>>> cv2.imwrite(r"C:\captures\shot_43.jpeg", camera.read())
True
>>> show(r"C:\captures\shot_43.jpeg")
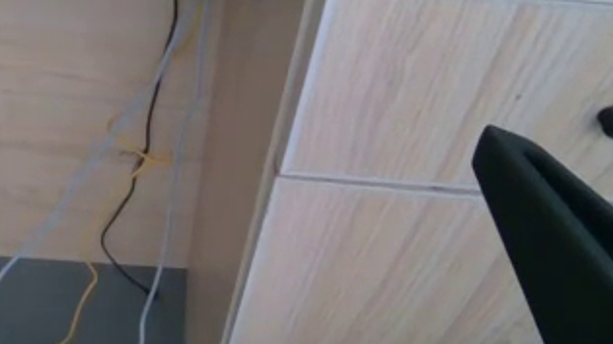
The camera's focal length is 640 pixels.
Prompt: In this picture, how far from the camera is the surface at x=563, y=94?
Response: Depth: 0.380 m.

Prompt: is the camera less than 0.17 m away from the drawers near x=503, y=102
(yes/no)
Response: no

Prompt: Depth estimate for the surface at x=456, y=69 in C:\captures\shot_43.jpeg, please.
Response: About 0.357 m from the camera.

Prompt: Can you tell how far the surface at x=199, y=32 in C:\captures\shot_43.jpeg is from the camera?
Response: It's roughly 0.830 m from the lens.

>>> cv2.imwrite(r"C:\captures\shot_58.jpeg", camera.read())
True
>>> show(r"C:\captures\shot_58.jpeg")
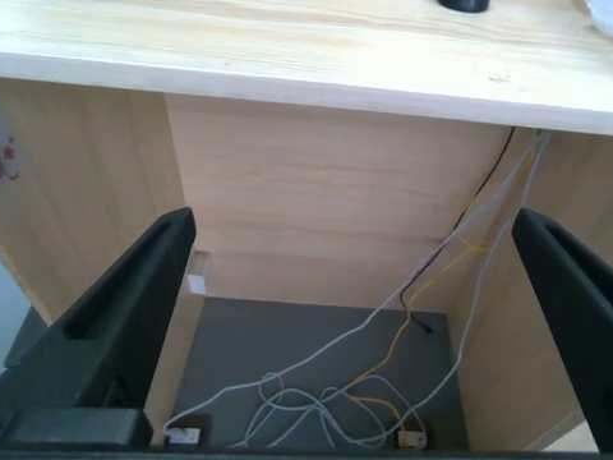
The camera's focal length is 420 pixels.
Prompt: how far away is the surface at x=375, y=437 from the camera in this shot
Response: It's roughly 1.006 m from the lens.

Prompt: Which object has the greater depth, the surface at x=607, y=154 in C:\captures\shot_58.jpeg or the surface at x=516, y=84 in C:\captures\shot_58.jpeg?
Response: Looks like the surface at x=607, y=154 in C:\captures\shot_58.jpeg.

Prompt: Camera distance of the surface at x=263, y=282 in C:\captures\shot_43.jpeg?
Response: Roughly 0.510 m.

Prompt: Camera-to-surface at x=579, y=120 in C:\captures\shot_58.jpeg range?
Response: That's 0.300 m.

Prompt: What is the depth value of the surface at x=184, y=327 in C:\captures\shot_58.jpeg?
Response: Around 1.076 m.

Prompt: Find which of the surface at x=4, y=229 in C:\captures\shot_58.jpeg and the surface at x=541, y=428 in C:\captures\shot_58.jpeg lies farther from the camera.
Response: Probably the surface at x=541, y=428 in C:\captures\shot_58.jpeg.

